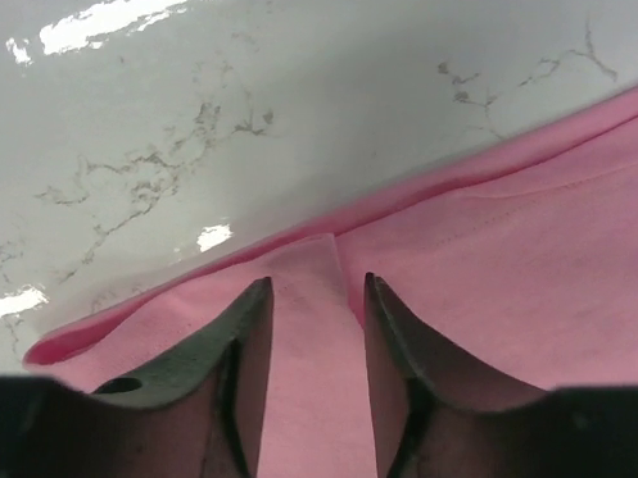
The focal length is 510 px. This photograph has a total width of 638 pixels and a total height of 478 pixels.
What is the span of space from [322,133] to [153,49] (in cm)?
5.2

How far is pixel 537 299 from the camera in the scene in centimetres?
17.8

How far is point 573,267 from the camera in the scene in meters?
0.172

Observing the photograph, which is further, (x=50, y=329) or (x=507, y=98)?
(x=50, y=329)

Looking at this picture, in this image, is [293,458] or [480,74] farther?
[293,458]

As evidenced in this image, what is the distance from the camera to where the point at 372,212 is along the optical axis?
0.160m

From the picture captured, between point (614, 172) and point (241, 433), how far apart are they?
135mm

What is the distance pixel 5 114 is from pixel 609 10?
0.562ft

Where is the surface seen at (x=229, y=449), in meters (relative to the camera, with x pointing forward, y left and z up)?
(0.095, 0.017, -0.040)

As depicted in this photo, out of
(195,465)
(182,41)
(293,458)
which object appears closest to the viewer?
(195,465)

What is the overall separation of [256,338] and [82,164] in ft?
0.252

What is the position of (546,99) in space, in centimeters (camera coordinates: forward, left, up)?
(14.6, -6.7, 4.1)

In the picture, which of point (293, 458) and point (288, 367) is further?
point (293, 458)

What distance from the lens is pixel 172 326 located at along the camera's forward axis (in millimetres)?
174

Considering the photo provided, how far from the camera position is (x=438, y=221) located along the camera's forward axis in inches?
6.39

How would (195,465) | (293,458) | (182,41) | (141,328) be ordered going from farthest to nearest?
(293,458) → (141,328) → (182,41) → (195,465)

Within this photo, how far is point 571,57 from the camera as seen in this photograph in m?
0.140

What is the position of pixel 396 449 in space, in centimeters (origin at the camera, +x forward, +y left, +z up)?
(10.1, -1.5, -4.2)

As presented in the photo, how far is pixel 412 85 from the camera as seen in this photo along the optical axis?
14.2cm

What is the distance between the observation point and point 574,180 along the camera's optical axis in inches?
6.19

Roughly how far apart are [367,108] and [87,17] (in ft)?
0.260

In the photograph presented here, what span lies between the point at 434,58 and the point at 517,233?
6.5 cm

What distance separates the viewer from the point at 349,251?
0.165 m
